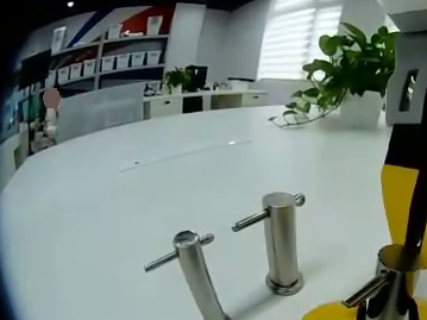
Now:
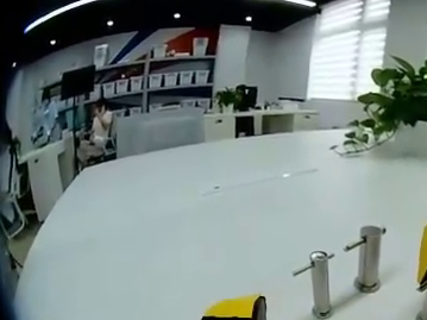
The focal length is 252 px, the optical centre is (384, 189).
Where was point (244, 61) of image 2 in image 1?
[197, 40]
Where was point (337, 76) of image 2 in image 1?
[288, 55]
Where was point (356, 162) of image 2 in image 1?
[297, 134]
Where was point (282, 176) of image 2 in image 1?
[211, 148]
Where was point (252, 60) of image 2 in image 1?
[205, 39]
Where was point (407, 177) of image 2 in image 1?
[351, 148]
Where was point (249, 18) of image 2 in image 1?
out of view
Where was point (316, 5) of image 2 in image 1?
out of view
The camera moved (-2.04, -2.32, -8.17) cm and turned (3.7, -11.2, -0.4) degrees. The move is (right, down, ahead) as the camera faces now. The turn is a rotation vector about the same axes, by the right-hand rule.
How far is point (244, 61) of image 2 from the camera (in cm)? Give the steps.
Match in image 1: (197, 40)
Lens distortion: too large to triangulate
Estimated depth ≈ 429.7 cm
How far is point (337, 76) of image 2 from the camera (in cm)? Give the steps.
Match in image 1: (288, 55)
Lens distortion: too large to triangulate
Estimated depth ≈ 359.2 cm
